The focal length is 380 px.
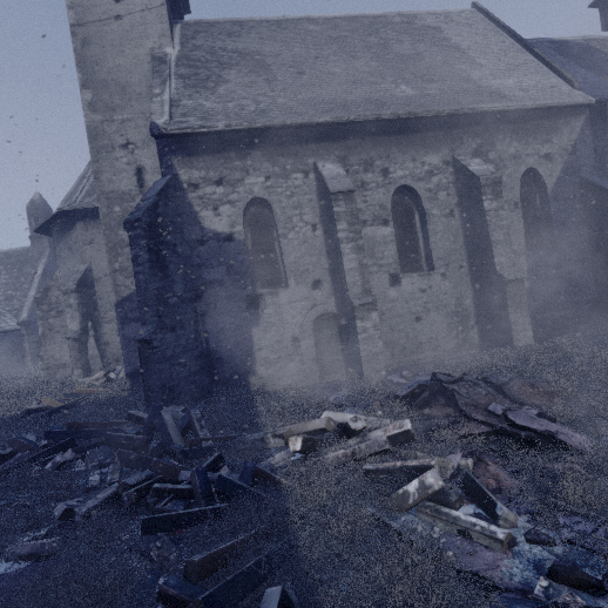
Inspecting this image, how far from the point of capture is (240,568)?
3447 millimetres

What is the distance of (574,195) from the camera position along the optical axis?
1195 centimetres

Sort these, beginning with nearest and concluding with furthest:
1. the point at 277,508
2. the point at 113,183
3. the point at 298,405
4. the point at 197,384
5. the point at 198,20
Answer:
the point at 277,508
the point at 298,405
the point at 197,384
the point at 113,183
the point at 198,20

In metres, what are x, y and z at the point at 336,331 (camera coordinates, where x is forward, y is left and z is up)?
(10.76, -0.93, -0.78)

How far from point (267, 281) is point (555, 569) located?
346 inches

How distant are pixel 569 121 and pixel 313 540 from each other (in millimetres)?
14352

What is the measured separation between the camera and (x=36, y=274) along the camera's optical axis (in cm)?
2722

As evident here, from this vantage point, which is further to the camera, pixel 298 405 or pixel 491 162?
pixel 491 162

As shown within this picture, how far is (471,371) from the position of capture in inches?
324

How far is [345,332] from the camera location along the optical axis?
411 inches

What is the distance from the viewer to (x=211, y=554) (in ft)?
11.4

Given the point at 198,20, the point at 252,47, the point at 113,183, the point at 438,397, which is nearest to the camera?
the point at 438,397

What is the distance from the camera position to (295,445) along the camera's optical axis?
5.47 m

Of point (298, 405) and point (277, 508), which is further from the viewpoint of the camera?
point (298, 405)

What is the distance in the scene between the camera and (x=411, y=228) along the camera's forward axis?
11478 millimetres

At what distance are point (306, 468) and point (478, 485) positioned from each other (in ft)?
6.78

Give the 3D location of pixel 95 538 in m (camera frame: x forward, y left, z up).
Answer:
(4.34, 2.36, -2.65)

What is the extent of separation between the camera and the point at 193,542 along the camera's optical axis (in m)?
3.94

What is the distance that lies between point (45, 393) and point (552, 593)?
48.9 feet

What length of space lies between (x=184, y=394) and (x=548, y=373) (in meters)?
8.05

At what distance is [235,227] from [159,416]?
5235 mm

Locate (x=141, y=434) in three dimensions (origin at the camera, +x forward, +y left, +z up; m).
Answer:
(7.34, 3.13, -2.52)
